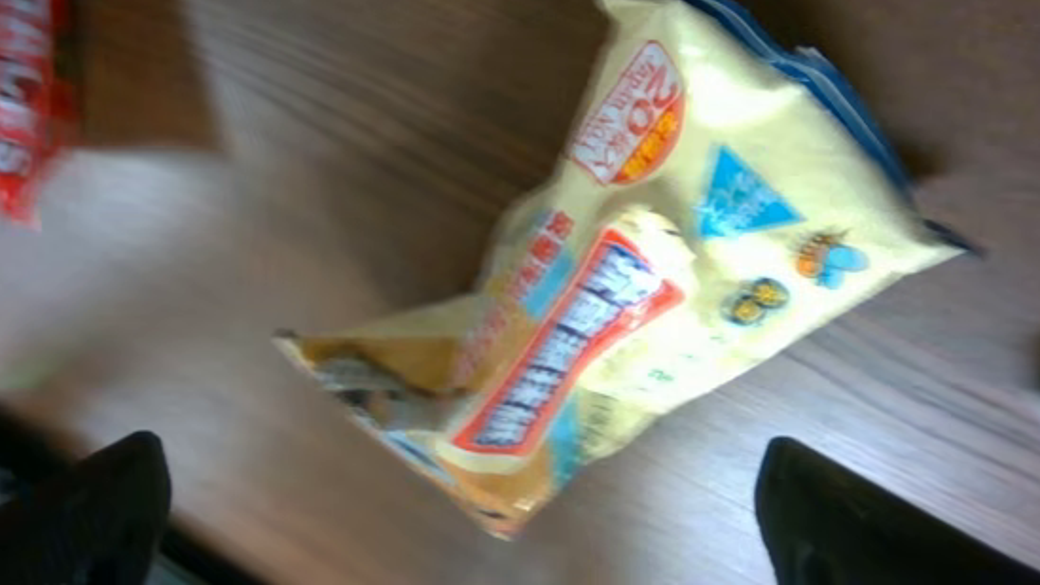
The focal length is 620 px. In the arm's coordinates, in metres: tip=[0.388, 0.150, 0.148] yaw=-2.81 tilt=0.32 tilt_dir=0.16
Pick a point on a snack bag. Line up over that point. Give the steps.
Snack bag: at (703, 118)
Where the gripper would land: (592, 192)
Error right in the picture ≈ 0.033 m
Error up in the picture ≈ 0.037 m
Picture right, in the arm's axes = (cos(yaw), sin(yaw)) = (cos(-2.81), sin(-2.81)) = (-0.946, -0.326)
Picture up, in the arm's axes = (-sin(yaw), cos(yaw)) = (0.326, -0.946)
Move = error right × picture right + error up × picture up = 0.033 × (-0.946, -0.326) + 0.037 × (0.326, -0.946) = (-0.019, -0.046) m
Goal = tip + move = (0.388, 0.150) + (-0.019, -0.046) = (0.369, 0.104) m
Distance to move = √((-0.019)² + (-0.046)²) = 0.050 m
Lined up already (within 0.02 m)? 0.050 ≥ 0.02, so no
